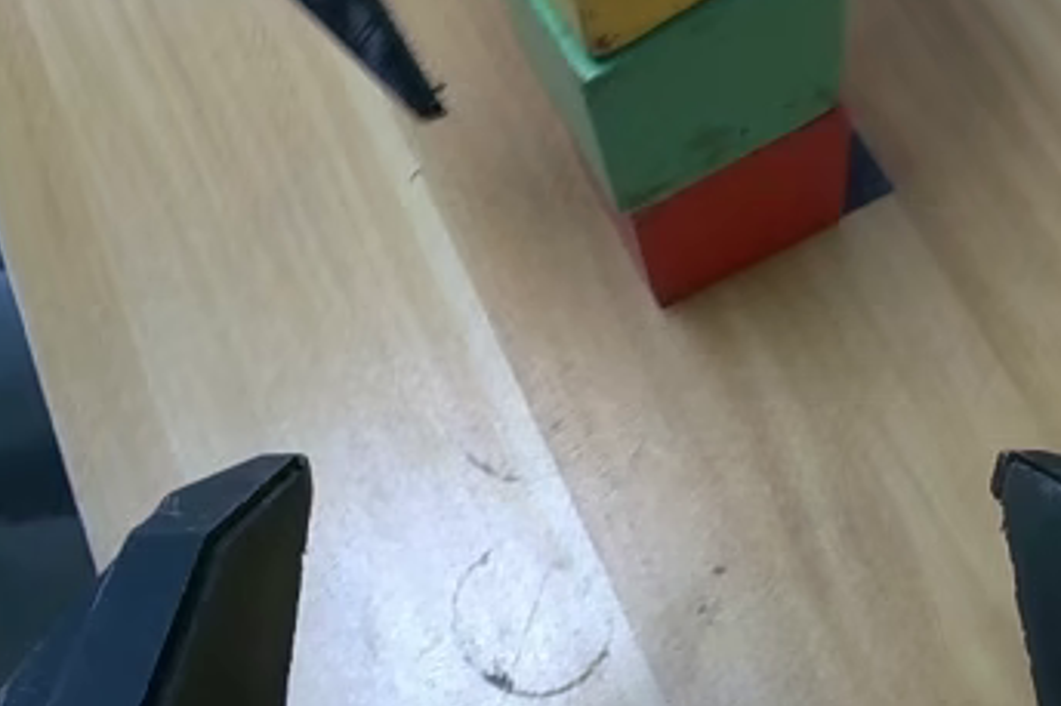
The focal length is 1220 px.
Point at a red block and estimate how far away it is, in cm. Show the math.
Location: (757, 208)
Edges: (645, 264), (847, 159)
Apparent size = sqrt((847 - 645)^2 + (264 - 159)^2) = 228 px
Real size ≈ 3.9 cm
Distance from the camera = focal length * real size / apparent size = 1220 * 3.9 / 228 = 20.9 cm
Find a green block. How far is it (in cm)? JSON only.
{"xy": [714, 57], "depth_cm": 16.7}
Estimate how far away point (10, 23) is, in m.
0.282
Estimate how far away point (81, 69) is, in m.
0.274
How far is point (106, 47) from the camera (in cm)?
27.4
